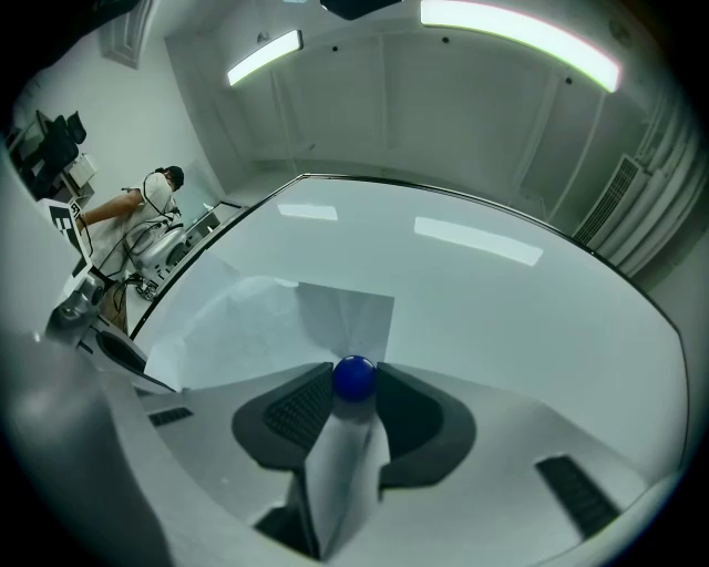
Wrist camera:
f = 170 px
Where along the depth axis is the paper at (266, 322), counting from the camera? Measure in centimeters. Looks like 12.8 cm.
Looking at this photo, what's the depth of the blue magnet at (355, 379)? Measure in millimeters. Approximately 100 mm.
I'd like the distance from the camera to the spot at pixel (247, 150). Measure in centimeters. Roughly 230.5 cm from the viewpoint.
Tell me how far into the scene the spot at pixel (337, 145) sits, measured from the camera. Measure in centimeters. Around 178.0 cm.
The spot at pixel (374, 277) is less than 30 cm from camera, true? Yes.
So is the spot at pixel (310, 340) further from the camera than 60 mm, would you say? Yes.
